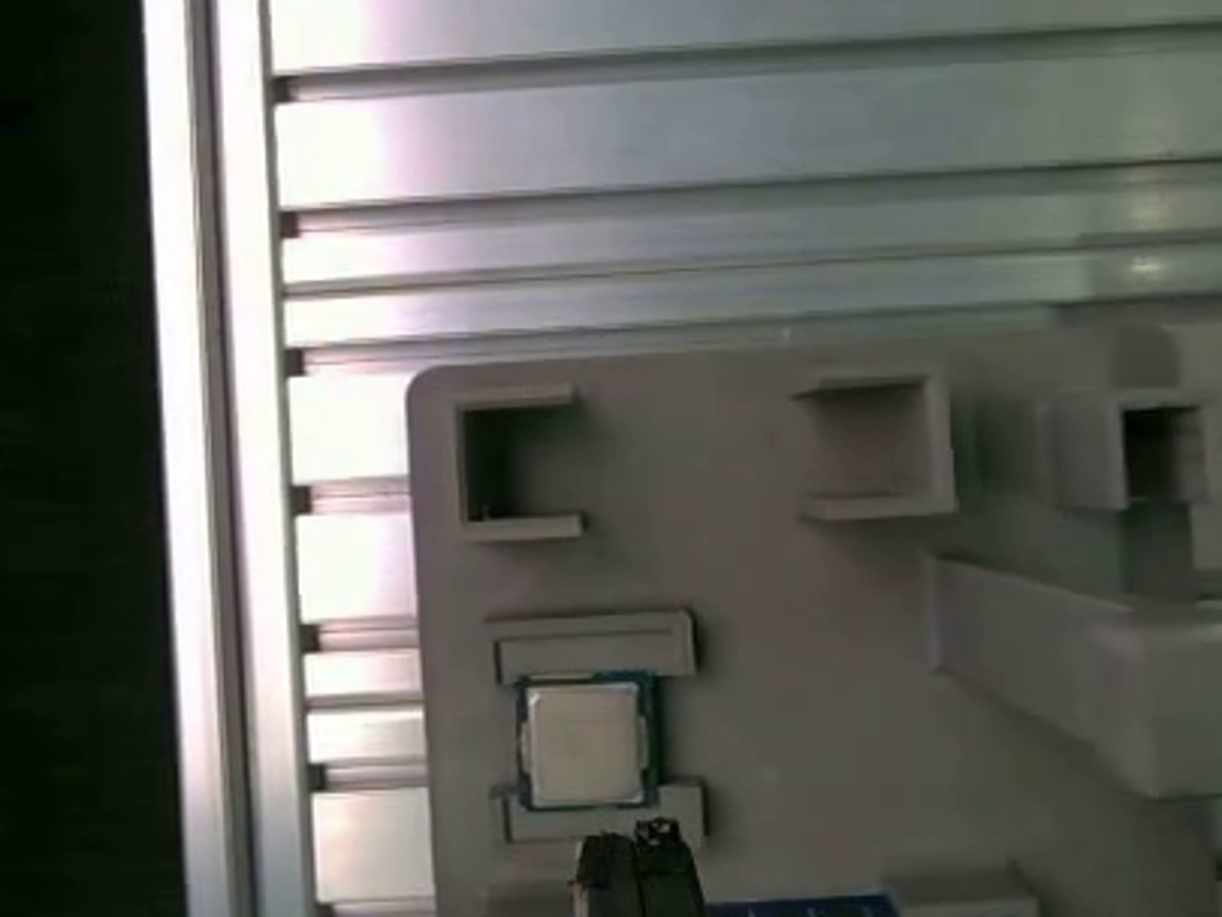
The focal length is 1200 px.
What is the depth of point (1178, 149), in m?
0.343
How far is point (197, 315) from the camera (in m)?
0.345
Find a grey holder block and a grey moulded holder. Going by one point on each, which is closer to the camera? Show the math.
Grey holder block: at (1172, 689), depth ≈ 19.4 cm
Grey moulded holder: at (882, 423), depth ≈ 33.2 cm
Depths: 19.4 < 33.2
Answer: grey holder block
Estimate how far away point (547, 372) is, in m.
0.339
